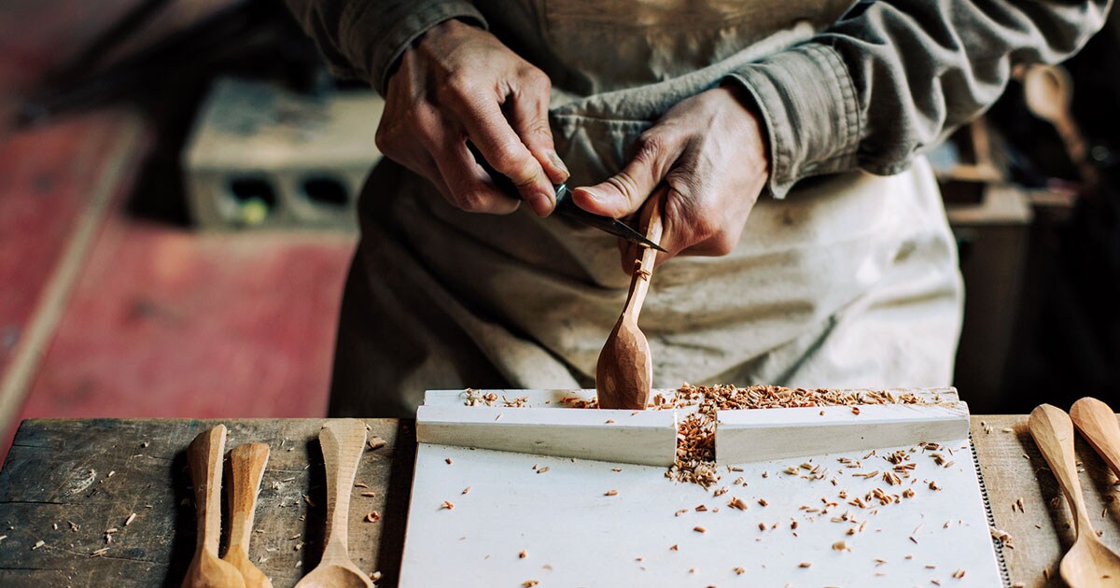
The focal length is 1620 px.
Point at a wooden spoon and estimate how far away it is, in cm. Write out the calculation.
Location: (626, 334)
Edges: (617, 408), (660, 190)
Size in pixels = √((660 - 617)² + (408 - 190)²) = 222 px
True size ≈ 13.5 cm
Depth = focal length · true size / size in pixels = 1620 · 13.5 / 222 = 98.5 cm
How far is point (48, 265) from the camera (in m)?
2.074
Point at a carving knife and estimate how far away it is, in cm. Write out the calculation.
Location: (567, 206)
Edges: (467, 147), (662, 248)
Size in pixels = √((662 - 467)² + (248 - 147)²) = 220 px
True size ≈ 14.0 cm
Depth = focal length · true size / size in pixels = 1620 · 14.0 / 220 = 103.1 cm
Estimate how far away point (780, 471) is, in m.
0.970
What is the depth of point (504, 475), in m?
0.966
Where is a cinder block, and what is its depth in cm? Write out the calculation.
Location: (279, 157)
Edges: (185, 170), (373, 144)
Size in pixels = √((373 - 185)² + (170 - 144)²) = 190 px
True size ≈ 25.5 cm
Depth = focal length · true size / size in pixels = 1620 · 25.5 / 190 = 217.4 cm
